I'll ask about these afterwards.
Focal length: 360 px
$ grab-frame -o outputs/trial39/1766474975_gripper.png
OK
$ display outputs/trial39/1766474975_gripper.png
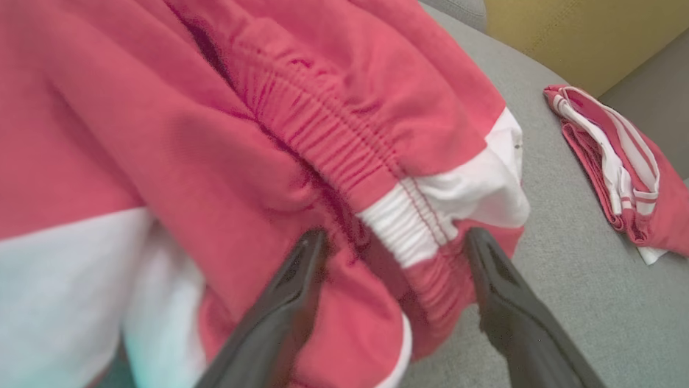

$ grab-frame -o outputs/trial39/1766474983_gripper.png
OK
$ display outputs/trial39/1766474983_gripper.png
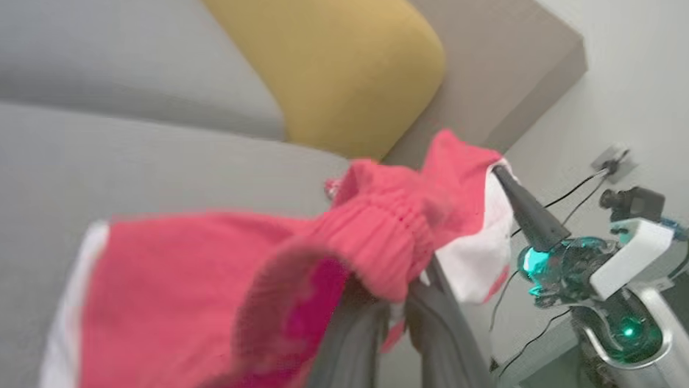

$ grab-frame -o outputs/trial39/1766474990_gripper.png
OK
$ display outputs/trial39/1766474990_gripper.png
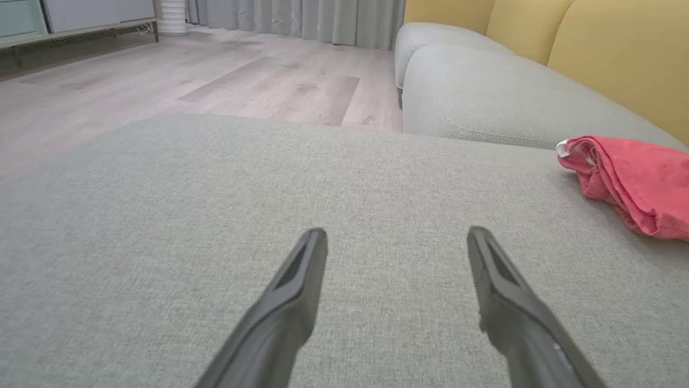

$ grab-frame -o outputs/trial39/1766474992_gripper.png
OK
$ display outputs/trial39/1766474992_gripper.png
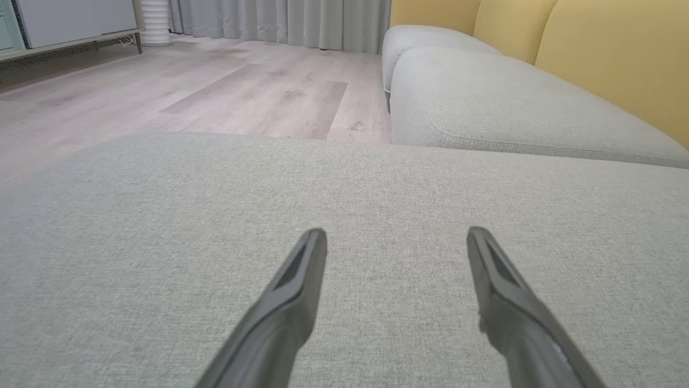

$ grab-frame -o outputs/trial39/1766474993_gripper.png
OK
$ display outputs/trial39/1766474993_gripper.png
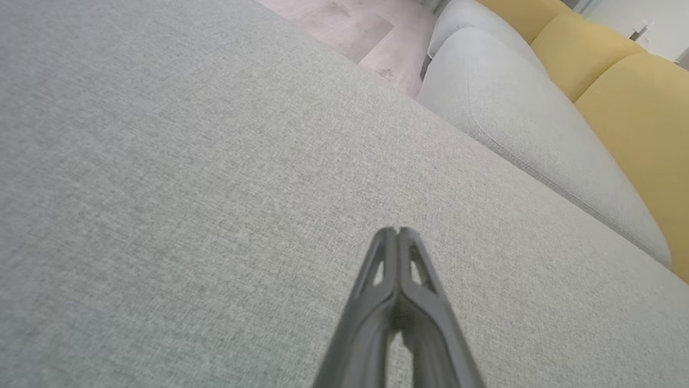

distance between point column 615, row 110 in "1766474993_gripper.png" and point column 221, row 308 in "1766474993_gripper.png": 1.46 m.
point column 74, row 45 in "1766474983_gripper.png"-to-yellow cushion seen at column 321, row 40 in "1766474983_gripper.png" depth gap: 0.20 m.
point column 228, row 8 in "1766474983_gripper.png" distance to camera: 0.92 m.
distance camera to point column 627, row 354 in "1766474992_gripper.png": 0.17 m.
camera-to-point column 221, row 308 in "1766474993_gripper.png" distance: 0.14 m.
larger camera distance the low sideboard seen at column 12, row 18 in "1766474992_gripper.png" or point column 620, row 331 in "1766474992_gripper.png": The low sideboard seen at column 12, row 18 in "1766474992_gripper.png".
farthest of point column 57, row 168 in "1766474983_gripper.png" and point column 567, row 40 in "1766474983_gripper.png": Point column 567, row 40 in "1766474983_gripper.png".
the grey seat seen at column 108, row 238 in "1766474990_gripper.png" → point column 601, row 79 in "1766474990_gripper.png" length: 1.34 m.
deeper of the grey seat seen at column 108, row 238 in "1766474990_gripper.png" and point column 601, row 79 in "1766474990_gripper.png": Point column 601, row 79 in "1766474990_gripper.png".
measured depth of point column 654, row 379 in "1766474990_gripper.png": 0.16 m.
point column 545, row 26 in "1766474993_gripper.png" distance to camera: 2.30 m.
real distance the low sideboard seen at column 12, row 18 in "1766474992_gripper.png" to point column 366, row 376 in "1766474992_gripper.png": 2.29 m.
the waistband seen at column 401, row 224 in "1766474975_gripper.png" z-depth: 0.10 m.
